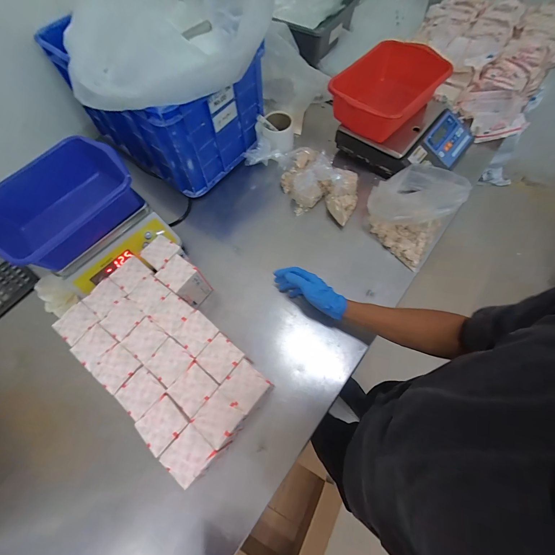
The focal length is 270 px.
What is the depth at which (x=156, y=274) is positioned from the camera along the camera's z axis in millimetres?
566

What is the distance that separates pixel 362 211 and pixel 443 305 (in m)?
1.788

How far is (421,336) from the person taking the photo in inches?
19.04

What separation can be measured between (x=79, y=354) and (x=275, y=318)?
15.41 inches

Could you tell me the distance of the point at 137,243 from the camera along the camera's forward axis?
0.653m

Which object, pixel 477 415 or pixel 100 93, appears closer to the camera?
pixel 477 415

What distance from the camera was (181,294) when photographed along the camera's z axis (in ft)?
1.889

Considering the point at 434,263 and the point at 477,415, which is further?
the point at 434,263

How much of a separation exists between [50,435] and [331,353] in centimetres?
60.9

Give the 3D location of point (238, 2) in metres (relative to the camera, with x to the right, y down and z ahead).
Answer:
(-0.092, -0.642, 0.632)

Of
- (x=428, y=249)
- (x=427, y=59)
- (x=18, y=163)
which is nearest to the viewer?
(x=428, y=249)

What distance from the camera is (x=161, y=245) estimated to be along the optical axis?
23.33 inches

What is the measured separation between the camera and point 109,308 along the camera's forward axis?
0.540 m

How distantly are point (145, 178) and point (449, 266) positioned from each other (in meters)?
2.168

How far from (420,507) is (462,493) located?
56 mm

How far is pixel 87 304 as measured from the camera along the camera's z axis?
547 mm

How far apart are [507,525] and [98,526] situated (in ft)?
2.106

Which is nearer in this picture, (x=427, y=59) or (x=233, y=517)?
(x=233, y=517)

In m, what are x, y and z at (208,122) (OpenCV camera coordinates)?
(-0.168, -0.374, 0.655)

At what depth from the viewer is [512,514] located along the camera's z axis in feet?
0.611

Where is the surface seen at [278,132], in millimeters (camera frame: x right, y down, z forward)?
(3, -424, 792)

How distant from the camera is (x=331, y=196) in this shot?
2.393 feet

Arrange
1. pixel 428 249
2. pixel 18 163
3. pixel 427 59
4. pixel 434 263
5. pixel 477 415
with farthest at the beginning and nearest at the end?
pixel 434 263 > pixel 18 163 > pixel 427 59 > pixel 428 249 > pixel 477 415
